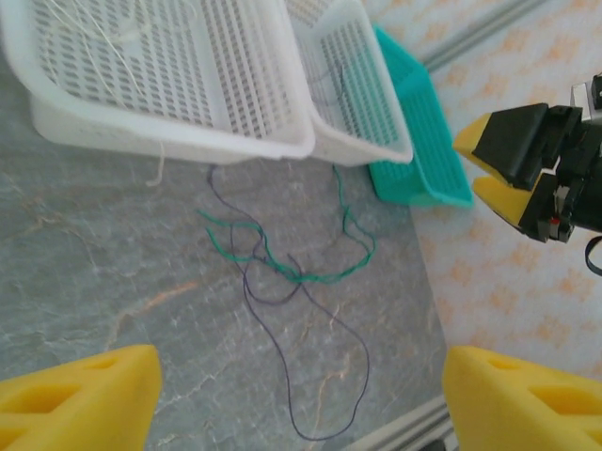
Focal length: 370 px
Can you tell how much farther the camera is from the surface at x=548, y=100 than from the surface at x=262, y=396?
approximately 34.2 cm
How far off is the surface at x=144, y=40 from the surface at x=227, y=318?
approximately 30.8 cm
Give me the range from the camera to the surface at x=144, y=40.
approximately 39.4 cm
